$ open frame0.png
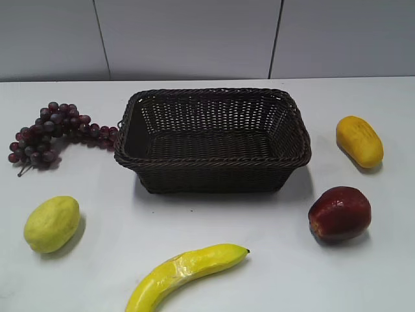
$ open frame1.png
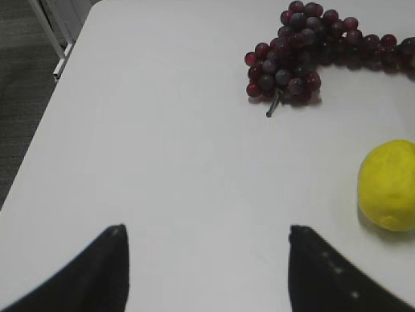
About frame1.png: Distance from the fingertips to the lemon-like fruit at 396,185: 9.5 inches.
